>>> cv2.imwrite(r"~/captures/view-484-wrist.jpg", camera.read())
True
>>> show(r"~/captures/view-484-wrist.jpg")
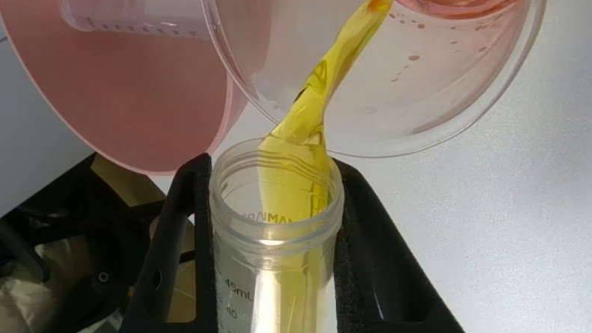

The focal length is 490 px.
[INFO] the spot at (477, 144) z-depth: 23.5 centimeters
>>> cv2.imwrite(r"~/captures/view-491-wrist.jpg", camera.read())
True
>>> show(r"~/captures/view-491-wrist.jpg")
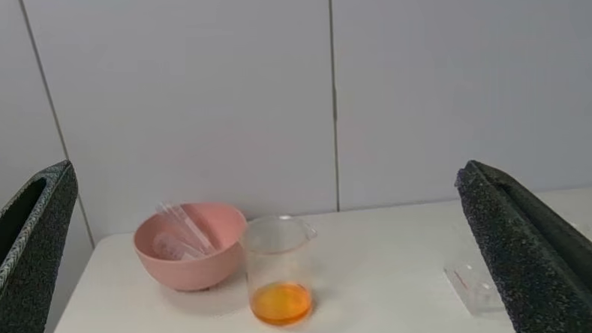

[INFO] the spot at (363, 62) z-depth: 68.7 centimeters
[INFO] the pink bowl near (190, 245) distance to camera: 66.8 centimeters
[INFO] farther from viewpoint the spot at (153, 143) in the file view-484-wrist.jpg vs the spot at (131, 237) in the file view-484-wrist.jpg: the spot at (131, 237) in the file view-484-wrist.jpg
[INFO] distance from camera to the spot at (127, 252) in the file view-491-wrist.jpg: 69.3 centimeters
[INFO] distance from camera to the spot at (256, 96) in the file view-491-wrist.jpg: 69.0 centimeters
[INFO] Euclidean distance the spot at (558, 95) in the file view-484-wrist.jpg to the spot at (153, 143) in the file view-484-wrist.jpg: 18.6 centimeters
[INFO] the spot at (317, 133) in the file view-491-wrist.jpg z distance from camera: 72.7 centimeters
